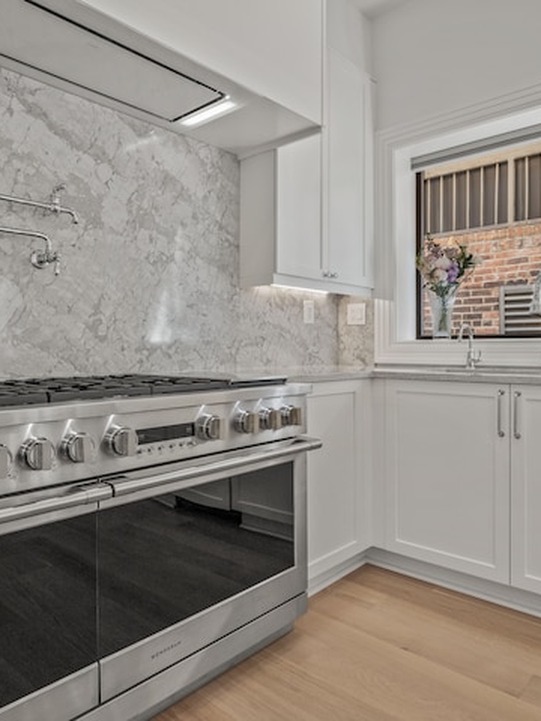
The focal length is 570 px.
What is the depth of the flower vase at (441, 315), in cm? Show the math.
Opposite edges: (438, 295), (434, 338)
True span: about 22.7 cm
Span in pixels = sqrt((438 - 434)^2 + (338 - 295)^2) = 43 px
Distance from the camera = focal length * true span / span in pixels = 570 * 22.7 / 43 = 300.9 cm
